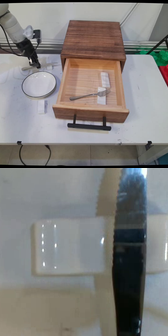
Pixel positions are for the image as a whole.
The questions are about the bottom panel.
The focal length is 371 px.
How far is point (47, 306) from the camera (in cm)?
22.1
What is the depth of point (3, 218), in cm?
22.0
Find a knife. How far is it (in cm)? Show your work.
Pixel: (130, 272)
Edge pixels: (112, 259), (145, 261)
Apparent span = √((145 - 112)² + (261 - 259)²) = 33 px
Real span ≈ 1.4 cm
Depth = focal length · real span / apparent span = 371 · 1.4 / 33 = 15.7 cm
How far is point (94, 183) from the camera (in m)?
0.21
